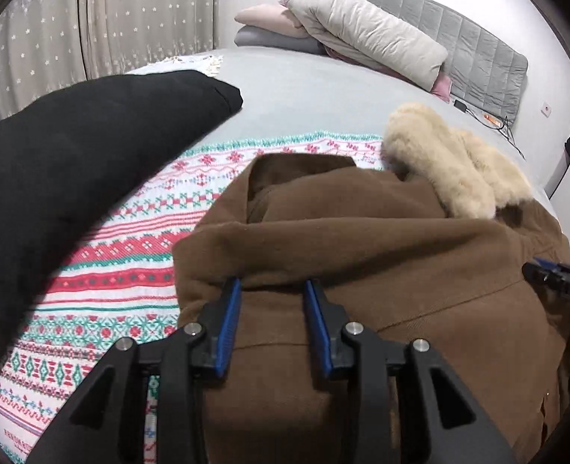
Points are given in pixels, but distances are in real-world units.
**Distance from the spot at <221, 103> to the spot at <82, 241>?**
approximately 0.252 m

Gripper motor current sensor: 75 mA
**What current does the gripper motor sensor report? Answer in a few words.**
75 mA

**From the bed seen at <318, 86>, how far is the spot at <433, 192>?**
approximately 0.473 m

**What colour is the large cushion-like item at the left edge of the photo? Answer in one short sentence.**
It is black.

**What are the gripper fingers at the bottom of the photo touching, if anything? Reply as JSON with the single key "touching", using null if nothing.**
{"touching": "brown cloth"}

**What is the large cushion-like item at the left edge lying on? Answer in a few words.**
On the patterned bedding

